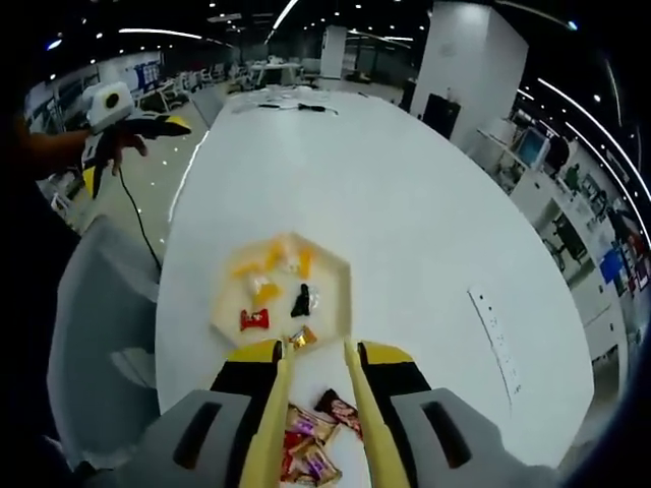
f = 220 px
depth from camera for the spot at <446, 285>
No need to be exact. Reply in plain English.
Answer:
Looking through the camera, the spot at <446, 285> is about 0.36 m away.
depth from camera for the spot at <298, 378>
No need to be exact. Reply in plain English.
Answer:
Looking through the camera, the spot at <298, 378> is about 0.25 m away.
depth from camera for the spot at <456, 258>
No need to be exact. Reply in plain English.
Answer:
Looking through the camera, the spot at <456, 258> is about 0.41 m away.
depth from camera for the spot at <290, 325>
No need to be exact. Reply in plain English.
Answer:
Looking through the camera, the spot at <290, 325> is about 0.29 m away.
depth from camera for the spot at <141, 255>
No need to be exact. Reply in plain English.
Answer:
Looking through the camera, the spot at <141, 255> is about 0.30 m away.
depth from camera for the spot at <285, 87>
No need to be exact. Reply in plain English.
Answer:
Looking through the camera, the spot at <285, 87> is about 1.23 m away.
